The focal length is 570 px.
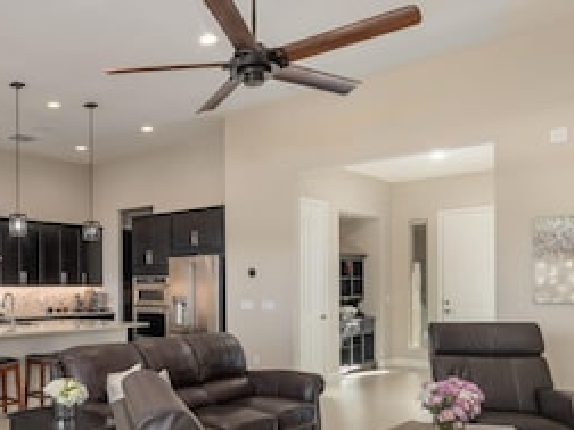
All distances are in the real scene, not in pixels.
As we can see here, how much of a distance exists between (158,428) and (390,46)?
5.22m

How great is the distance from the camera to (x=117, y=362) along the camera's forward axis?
369 centimetres

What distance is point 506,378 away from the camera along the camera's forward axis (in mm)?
4755

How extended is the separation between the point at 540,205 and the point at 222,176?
4.01 m

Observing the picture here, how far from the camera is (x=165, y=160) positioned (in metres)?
9.16

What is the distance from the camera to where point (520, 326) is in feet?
16.8

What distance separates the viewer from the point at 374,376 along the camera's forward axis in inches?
354

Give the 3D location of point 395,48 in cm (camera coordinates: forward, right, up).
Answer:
(615, 87, 151)

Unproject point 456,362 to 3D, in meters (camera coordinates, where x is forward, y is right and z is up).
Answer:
(4.88, 1.20, -1.17)

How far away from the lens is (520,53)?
6.20 m

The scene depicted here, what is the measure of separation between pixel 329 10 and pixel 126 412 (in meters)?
4.21

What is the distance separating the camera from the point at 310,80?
3780mm

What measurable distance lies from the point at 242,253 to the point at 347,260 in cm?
245

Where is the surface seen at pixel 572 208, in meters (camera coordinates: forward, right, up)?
(5.94, 2.29, -0.01)

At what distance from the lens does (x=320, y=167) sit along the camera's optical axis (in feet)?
23.5

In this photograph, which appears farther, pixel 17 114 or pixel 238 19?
pixel 17 114

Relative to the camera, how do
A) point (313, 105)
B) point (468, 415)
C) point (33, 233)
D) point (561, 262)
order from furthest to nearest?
point (33, 233), point (313, 105), point (561, 262), point (468, 415)

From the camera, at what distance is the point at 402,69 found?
22.0ft

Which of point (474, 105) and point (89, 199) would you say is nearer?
point (474, 105)

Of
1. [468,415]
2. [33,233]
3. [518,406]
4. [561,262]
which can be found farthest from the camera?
[33,233]

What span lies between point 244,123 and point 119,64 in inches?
92.8

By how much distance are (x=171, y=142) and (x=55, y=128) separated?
1947 mm

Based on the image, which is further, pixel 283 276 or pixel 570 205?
pixel 283 276
